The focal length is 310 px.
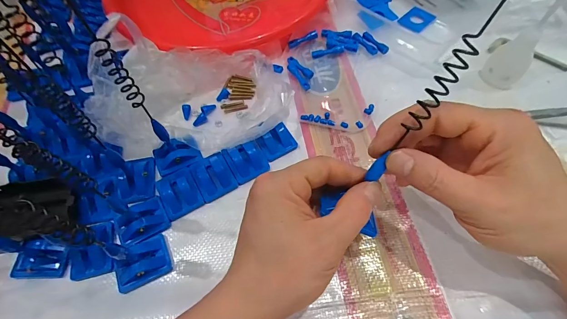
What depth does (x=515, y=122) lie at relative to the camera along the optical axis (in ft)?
0.58

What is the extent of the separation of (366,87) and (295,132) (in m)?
0.10

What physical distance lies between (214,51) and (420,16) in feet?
0.85

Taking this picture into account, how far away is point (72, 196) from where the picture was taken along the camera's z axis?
27.0 centimetres

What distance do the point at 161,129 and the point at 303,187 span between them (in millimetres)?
152

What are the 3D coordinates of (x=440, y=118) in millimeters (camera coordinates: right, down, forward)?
(95, -25, 188)

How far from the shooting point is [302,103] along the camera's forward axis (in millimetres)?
336

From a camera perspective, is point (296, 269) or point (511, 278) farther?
point (511, 278)

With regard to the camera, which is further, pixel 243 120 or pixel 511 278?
pixel 243 120

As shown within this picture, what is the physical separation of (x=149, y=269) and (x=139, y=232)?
33 millimetres

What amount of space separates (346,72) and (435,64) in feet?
0.33

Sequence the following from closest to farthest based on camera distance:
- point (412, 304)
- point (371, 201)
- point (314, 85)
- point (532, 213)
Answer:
1. point (532, 213)
2. point (371, 201)
3. point (412, 304)
4. point (314, 85)

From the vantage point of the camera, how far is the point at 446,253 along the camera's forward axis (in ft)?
0.82

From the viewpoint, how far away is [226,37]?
1.293 ft

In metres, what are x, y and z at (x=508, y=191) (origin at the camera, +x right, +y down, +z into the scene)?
(0.121, 0.018, 0.167)

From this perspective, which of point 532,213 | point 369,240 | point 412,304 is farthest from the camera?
point 369,240

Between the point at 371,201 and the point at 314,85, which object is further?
the point at 314,85

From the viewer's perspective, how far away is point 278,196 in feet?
0.61

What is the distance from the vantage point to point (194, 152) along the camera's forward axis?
12.13 inches

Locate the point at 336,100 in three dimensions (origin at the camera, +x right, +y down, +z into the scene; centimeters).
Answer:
(5.7, -6.4, 33.5)

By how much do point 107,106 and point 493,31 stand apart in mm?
436

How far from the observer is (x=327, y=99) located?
1.106 ft

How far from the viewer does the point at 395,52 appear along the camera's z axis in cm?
36.2
